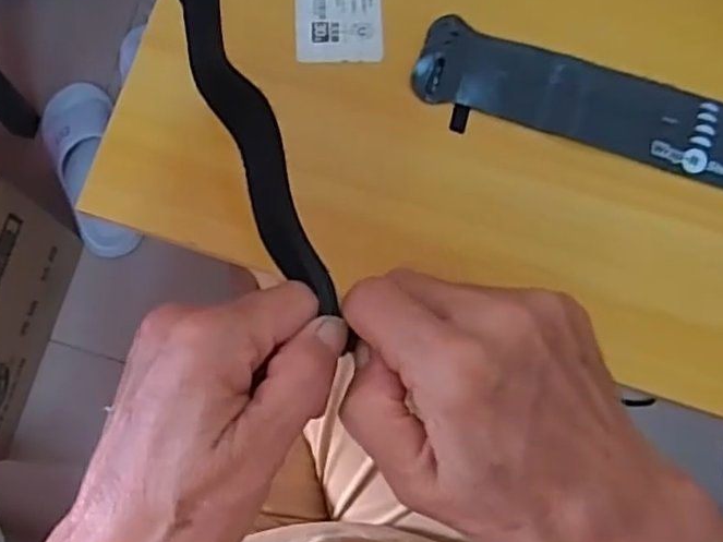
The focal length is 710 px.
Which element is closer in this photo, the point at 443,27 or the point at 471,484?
the point at 471,484

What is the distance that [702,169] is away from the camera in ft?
1.337

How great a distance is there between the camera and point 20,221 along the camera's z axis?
0.642 metres

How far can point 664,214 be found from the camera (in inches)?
15.67

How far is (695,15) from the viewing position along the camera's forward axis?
0.435 m

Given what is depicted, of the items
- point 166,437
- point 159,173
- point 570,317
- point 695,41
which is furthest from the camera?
point 695,41

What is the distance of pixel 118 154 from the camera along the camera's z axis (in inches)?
14.53

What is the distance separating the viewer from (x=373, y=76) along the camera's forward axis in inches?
15.52

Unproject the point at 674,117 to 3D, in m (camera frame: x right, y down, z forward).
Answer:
(0.168, -0.085, 0.409)

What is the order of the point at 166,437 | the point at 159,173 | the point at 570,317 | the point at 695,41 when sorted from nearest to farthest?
1. the point at 166,437
2. the point at 570,317
3. the point at 159,173
4. the point at 695,41

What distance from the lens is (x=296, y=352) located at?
214mm

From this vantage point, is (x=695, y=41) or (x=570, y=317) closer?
(x=570, y=317)

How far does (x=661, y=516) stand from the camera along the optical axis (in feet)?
0.743

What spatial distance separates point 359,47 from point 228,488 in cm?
27.8

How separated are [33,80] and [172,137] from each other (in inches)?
24.71

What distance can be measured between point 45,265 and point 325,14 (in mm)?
505

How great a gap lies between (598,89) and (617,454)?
0.250 m

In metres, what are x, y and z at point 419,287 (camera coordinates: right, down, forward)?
(0.018, 0.005, 0.237)

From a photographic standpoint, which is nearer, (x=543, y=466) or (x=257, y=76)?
(x=543, y=466)

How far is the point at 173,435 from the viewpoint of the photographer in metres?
0.198

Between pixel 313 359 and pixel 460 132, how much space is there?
22.2 centimetres

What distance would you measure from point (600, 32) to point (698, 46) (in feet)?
0.193

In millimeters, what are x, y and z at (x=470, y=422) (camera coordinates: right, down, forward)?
(30, 43, 209)
